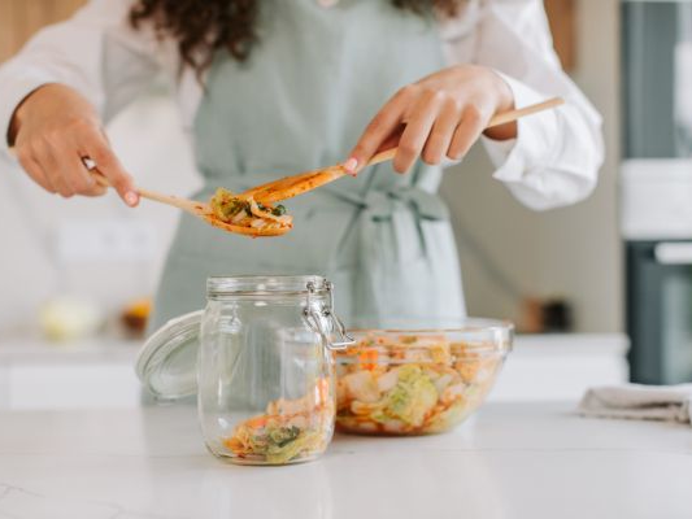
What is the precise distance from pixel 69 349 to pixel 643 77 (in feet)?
4.64

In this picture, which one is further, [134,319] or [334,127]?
[134,319]

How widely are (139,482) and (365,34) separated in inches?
29.4

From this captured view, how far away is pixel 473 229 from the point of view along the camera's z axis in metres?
3.00

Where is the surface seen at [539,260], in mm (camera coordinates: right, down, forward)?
(540, 2, 2807)

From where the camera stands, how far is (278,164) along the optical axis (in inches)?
50.2

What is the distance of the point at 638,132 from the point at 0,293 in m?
1.68

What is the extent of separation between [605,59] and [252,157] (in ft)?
4.41

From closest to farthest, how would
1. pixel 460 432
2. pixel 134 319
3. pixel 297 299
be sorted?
pixel 297 299
pixel 460 432
pixel 134 319

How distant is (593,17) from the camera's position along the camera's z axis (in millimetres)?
2428

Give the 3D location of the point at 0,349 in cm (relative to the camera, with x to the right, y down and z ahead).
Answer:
(-77, 20, 223)

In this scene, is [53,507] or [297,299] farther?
[297,299]

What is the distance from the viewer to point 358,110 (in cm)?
129

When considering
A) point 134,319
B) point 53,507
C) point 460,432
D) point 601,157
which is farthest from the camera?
point 134,319

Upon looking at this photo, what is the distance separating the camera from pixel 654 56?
2256 mm

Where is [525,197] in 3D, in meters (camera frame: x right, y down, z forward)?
(0.23, -0.08, 1.27)

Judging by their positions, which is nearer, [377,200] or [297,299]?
[297,299]

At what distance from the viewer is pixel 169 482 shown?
0.70 m

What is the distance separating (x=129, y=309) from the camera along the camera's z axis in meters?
2.61

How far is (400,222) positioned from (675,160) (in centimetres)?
121

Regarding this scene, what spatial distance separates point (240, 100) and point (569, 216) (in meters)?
1.46

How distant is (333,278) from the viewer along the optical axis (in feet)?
3.99

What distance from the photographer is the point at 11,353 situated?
2.20 meters
